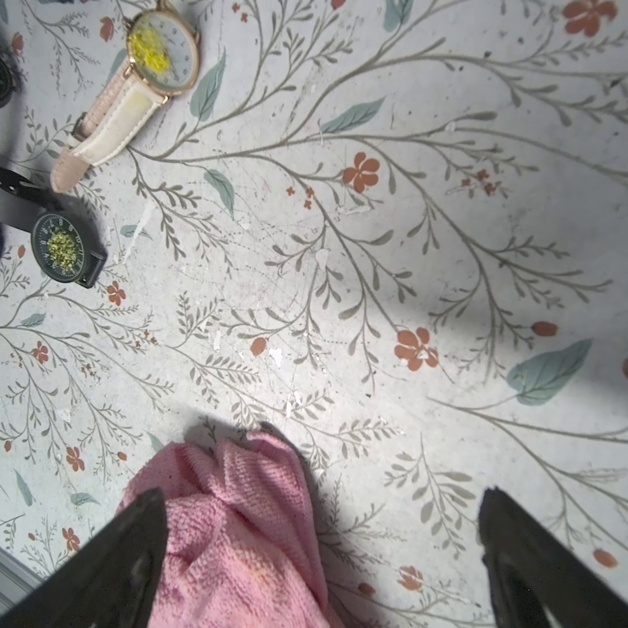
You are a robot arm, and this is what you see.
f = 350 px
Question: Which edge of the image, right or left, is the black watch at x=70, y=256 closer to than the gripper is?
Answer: Left.

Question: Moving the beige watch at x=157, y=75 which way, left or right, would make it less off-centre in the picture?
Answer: Right.

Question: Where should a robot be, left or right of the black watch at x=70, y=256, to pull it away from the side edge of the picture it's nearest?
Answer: Right.

